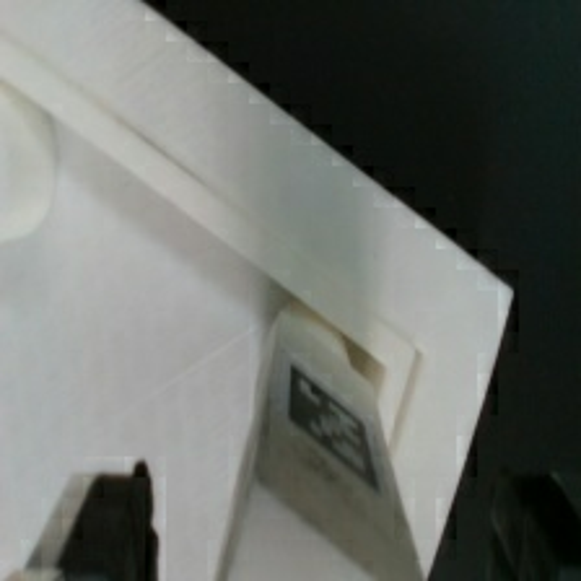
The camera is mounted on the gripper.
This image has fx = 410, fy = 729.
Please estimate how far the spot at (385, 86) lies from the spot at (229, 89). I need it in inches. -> Best guess: 2.2 in.
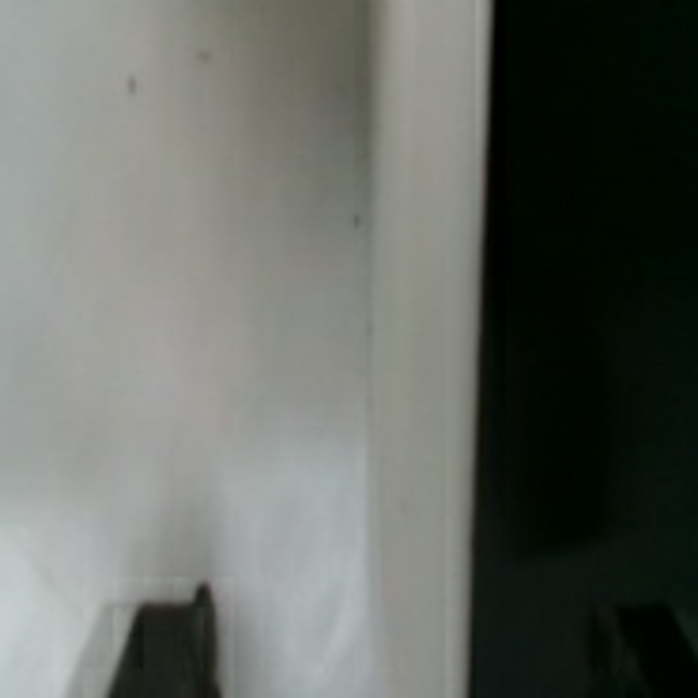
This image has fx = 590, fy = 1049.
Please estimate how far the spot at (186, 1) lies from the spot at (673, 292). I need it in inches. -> Best guess: 2.5 in.
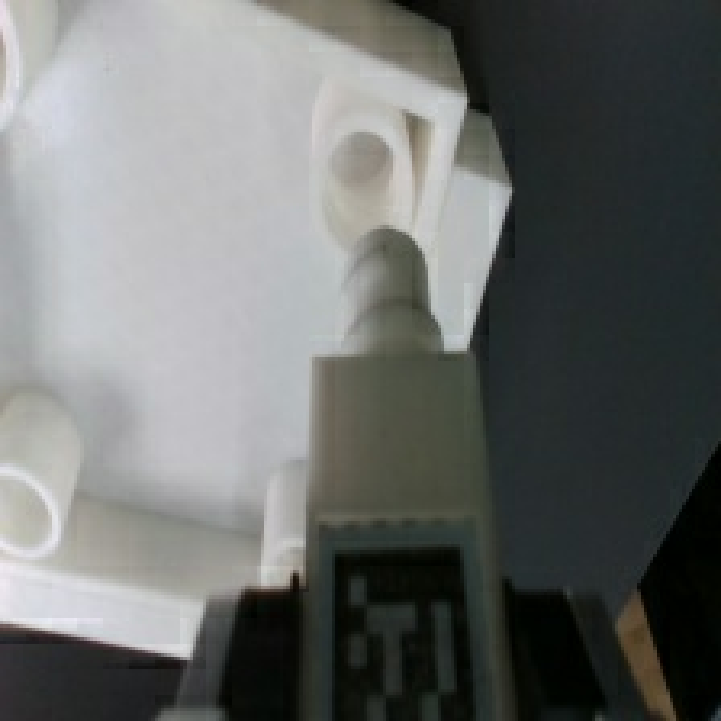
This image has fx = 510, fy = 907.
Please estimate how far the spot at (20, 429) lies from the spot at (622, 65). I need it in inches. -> Best guess: 9.5 in.
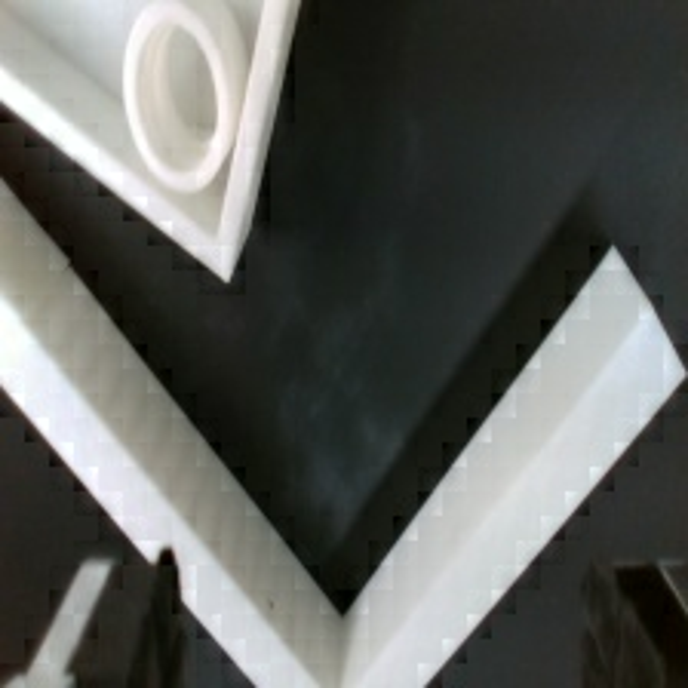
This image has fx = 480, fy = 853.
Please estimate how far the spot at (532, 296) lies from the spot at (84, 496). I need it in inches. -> Best guess: 7.9 in.
